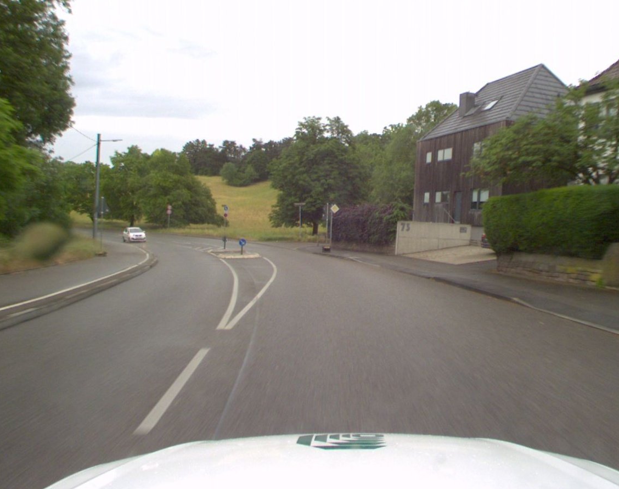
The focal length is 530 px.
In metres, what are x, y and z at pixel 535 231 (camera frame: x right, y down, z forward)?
(6.55, -0.36, 15.07)

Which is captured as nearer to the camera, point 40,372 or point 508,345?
point 40,372

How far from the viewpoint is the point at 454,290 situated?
45.7 ft

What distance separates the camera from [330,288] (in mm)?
14922

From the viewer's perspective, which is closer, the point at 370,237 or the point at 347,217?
the point at 370,237

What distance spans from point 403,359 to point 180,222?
73118mm

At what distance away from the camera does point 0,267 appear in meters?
15.6

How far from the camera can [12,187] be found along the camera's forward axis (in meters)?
16.8

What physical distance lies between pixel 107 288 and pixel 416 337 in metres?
9.78

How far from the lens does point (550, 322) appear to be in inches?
344

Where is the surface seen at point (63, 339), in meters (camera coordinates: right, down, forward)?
(-3.57, 1.36, 7.99)

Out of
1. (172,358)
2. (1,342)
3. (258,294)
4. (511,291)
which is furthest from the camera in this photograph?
(258,294)

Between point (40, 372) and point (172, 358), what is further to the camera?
point (172, 358)

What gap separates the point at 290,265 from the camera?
24.4 metres

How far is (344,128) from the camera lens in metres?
58.0

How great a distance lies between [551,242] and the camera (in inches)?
578

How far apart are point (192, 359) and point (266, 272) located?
13975 mm

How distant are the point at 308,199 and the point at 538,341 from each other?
47.9m

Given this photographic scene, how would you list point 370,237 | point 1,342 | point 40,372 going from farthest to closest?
point 370,237
point 1,342
point 40,372

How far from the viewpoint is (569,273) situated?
1445cm

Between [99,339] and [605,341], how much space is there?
23.5 feet

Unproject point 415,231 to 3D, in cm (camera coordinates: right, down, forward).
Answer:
(588, -70, 2883)

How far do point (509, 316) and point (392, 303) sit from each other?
2775 mm
